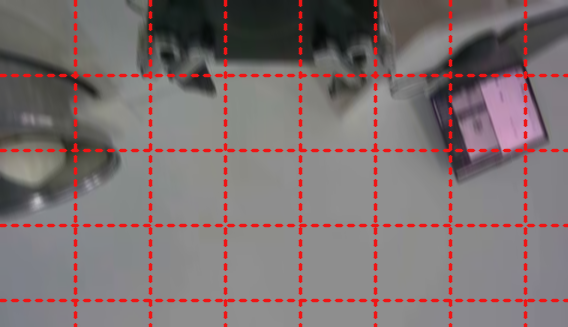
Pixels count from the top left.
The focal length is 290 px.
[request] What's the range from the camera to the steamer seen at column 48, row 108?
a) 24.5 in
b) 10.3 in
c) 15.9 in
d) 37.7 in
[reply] b
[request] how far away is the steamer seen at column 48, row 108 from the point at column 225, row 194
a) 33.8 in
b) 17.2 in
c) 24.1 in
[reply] b
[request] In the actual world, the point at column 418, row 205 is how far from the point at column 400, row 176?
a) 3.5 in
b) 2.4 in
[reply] a
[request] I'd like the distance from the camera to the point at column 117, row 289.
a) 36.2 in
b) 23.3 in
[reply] b
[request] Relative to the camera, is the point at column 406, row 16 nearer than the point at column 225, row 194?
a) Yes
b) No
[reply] b
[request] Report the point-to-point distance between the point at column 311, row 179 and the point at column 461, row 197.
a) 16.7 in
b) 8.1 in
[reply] a
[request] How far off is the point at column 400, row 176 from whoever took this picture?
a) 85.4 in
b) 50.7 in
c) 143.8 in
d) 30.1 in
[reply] d
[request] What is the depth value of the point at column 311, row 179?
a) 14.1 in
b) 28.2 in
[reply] b
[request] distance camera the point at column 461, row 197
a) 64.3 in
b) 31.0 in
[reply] b
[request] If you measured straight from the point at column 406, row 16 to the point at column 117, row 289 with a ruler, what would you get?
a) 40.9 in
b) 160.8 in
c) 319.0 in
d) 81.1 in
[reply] a
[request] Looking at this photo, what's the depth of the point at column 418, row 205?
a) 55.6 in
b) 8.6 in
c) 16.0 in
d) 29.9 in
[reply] d
